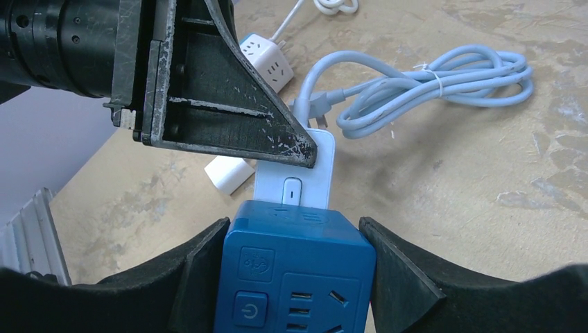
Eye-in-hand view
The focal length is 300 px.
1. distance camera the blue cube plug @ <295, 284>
11.1cm
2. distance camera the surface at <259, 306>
10.9cm
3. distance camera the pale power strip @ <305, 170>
16.8cm
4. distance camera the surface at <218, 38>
15.1cm
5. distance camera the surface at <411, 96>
22.3cm
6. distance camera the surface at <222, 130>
15.5cm
